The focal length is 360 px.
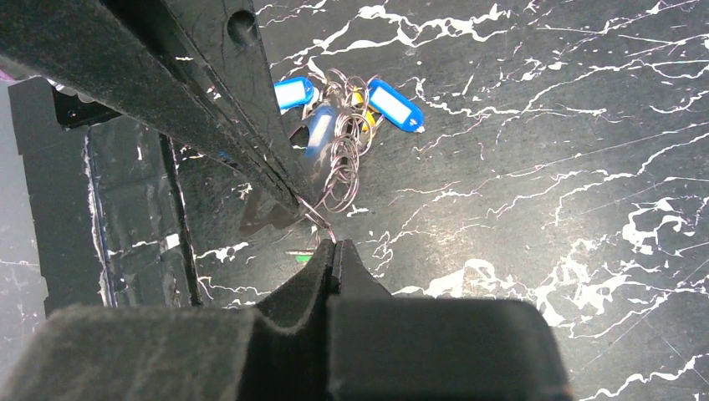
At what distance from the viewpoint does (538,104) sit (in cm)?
26.7

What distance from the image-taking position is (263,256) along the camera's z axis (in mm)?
274

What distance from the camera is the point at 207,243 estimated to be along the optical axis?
27.9 centimetres

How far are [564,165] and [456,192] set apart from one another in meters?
0.080

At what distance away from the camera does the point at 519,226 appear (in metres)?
0.258

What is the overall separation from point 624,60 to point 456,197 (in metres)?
0.161

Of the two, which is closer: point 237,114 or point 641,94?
point 237,114

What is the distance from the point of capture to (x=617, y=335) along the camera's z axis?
24.4 centimetres

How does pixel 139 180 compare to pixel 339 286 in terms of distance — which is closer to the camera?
pixel 339 286

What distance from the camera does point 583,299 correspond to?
24.8 centimetres

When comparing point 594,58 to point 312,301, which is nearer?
point 312,301

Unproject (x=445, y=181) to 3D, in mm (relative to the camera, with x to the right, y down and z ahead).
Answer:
(66, -17, 267)

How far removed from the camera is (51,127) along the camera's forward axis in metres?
0.303

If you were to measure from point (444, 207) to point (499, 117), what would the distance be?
7.9cm

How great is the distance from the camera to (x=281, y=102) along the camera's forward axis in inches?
10.86

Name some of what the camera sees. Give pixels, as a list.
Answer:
- ring [317,216]

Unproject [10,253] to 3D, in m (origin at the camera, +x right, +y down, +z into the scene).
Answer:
(-0.282, 0.040, 0.294)

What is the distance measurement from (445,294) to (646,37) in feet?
0.791
